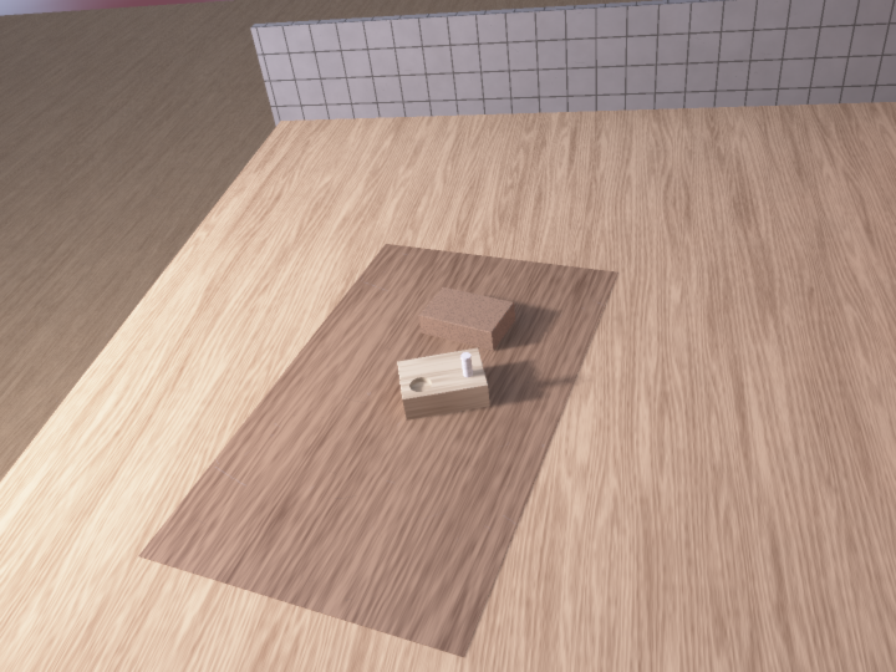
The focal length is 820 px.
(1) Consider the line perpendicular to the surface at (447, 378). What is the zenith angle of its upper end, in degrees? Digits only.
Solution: 0
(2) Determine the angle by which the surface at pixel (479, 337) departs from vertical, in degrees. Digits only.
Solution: 0
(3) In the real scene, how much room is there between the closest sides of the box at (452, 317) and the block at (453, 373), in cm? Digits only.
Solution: 3.1
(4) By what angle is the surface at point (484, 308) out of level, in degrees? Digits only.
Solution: 0
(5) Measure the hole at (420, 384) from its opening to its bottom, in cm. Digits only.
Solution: 0.7
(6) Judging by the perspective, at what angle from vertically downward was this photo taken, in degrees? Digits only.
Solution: 52
